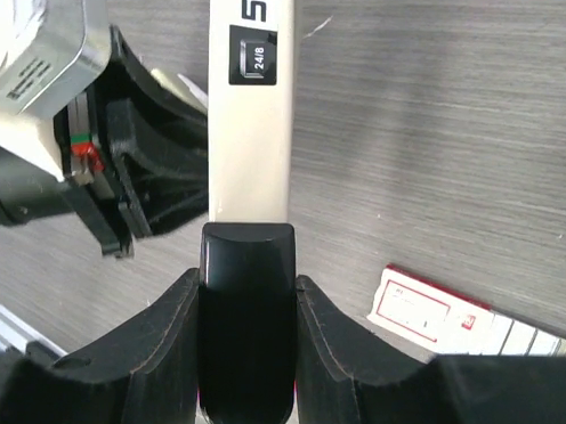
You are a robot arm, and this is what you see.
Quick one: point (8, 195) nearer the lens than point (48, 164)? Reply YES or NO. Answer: NO.
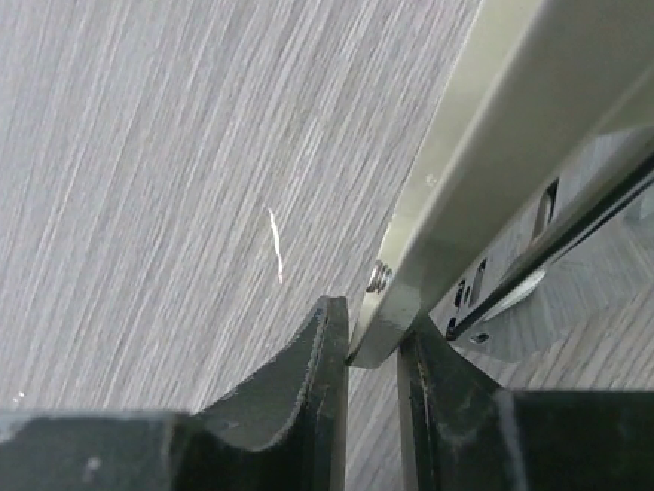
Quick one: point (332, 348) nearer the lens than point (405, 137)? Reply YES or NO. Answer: YES.
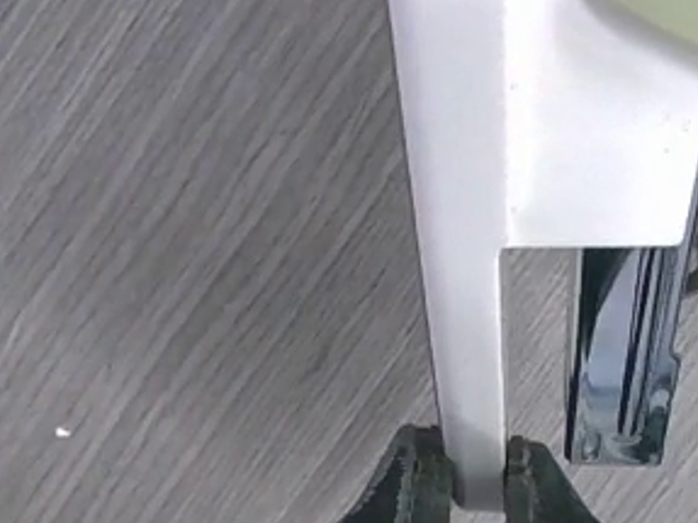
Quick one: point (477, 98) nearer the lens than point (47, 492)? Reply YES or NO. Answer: YES.
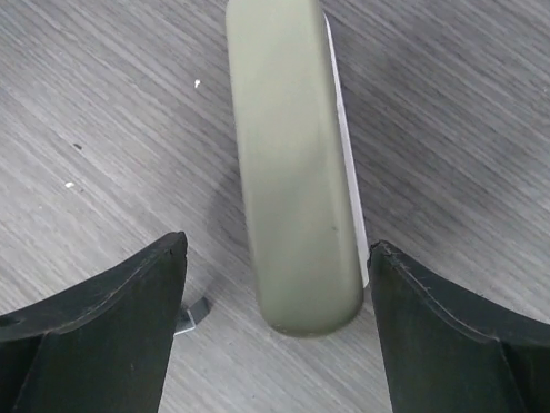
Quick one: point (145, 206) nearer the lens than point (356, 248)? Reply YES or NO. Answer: NO.
